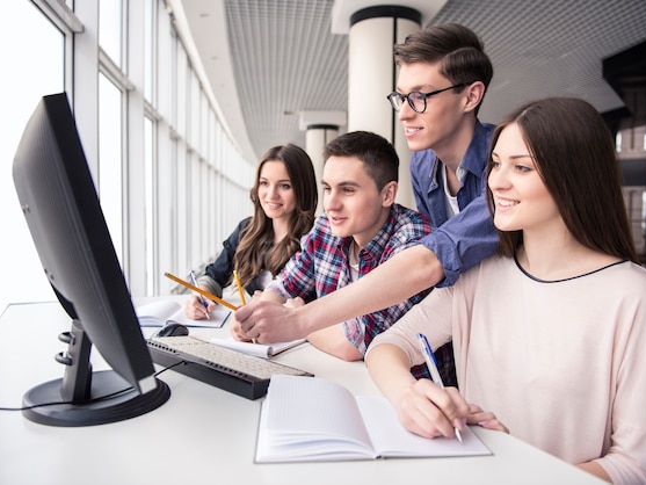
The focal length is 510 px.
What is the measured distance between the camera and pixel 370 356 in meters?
1.17

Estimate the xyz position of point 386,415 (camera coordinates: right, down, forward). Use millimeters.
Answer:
(110, 301, 893)

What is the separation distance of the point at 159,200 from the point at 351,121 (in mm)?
1988

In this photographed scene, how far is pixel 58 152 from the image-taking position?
596 mm

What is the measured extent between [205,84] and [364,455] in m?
8.96

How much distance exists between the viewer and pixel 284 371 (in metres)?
1.12

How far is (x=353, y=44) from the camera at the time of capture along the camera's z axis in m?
4.65

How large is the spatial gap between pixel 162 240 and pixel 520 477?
4.66 metres

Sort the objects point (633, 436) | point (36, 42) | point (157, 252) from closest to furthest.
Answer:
point (633, 436)
point (36, 42)
point (157, 252)

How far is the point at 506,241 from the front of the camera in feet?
4.06

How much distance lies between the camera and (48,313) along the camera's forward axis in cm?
178

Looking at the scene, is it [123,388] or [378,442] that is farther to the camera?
[123,388]

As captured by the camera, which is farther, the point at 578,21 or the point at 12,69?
the point at 578,21

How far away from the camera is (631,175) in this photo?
14.9 m

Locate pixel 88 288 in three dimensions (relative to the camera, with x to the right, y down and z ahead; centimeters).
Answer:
(-30, 6, 65)

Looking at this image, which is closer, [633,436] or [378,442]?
[378,442]

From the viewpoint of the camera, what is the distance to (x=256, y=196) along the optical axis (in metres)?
2.55

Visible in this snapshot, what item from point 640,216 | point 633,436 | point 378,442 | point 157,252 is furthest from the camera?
point 640,216

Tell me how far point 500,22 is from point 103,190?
4640mm

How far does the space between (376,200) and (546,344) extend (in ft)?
2.37

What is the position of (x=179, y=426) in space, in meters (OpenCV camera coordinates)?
(-0.24, 0.31, 0.85)

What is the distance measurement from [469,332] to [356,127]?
362cm

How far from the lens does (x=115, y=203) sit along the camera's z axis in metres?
3.63
